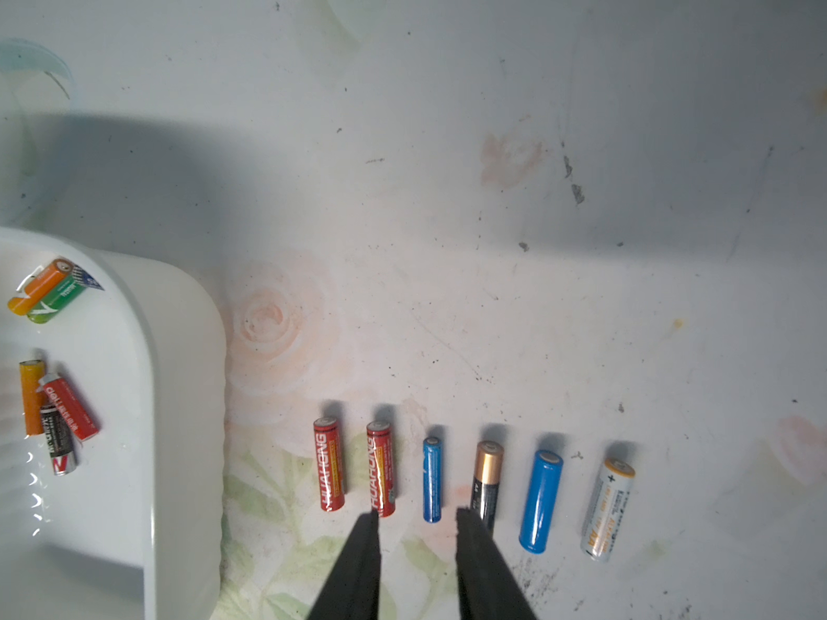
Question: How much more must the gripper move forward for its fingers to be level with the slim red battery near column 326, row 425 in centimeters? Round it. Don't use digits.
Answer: eight centimetres

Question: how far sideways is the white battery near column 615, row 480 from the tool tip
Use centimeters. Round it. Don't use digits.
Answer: right: ten centimetres

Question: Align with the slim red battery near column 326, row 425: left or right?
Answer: left

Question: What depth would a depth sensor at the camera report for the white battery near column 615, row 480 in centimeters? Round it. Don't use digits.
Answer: seventeen centimetres

